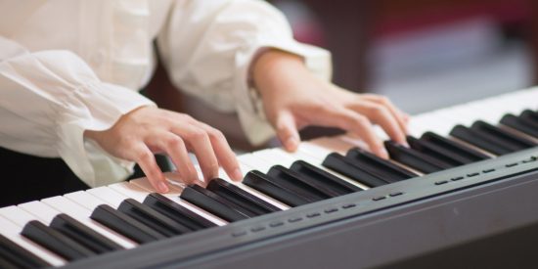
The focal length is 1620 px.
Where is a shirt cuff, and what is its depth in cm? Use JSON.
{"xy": [252, 95], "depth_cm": 187.0}
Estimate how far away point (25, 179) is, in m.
1.763
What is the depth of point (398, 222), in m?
1.435
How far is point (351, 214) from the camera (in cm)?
144.5
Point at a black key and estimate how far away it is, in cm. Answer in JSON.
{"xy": [125, 225], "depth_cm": 144.4}
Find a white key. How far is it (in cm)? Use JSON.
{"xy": [308, 159], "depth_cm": 165.1}
